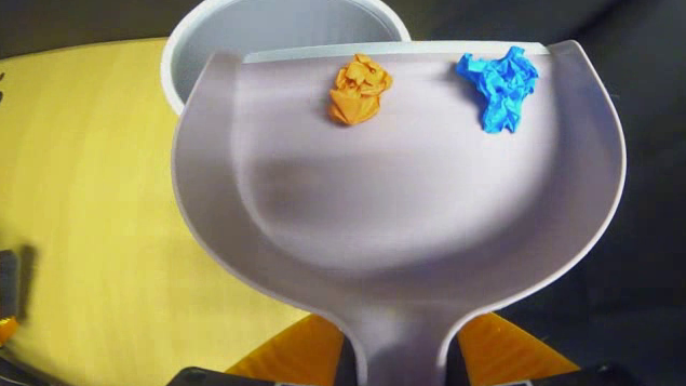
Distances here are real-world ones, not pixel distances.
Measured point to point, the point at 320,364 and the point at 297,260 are 7.2 centimeters apart.
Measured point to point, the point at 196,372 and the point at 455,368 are 7.6 centimeters apart.
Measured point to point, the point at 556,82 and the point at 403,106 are 9.2 centimeters apart.
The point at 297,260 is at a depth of 16.4 centimeters.
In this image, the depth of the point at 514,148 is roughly 15.9 centimeters.
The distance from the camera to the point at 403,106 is 17.2 centimeters.
